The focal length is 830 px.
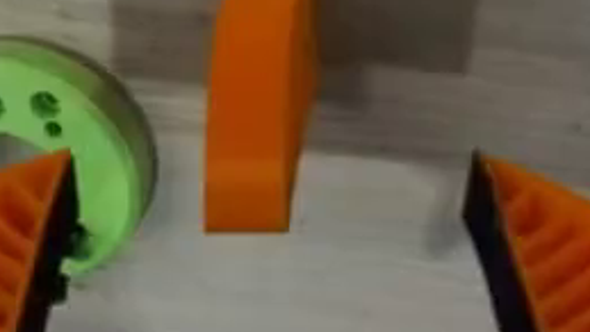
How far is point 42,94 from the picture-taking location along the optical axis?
266 mm

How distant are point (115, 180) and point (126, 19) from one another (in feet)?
0.17

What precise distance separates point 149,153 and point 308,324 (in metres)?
0.09

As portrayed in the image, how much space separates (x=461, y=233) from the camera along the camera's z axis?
296 mm

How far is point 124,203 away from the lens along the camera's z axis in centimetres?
27.8

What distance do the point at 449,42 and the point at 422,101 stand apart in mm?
22

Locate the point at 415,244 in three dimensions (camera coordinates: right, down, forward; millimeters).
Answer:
(43, 28, 300)

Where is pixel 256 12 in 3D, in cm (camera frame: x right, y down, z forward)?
(-1.0, -3.9, 21.1)

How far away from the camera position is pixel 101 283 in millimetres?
325

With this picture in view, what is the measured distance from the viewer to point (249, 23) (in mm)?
208

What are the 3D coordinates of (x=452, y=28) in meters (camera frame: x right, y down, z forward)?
(0.048, -0.043, 0.258)

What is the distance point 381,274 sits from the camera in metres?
0.31

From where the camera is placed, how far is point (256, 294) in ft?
1.05

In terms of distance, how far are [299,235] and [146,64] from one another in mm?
83

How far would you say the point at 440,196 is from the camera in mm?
289

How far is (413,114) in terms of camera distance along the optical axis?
274mm
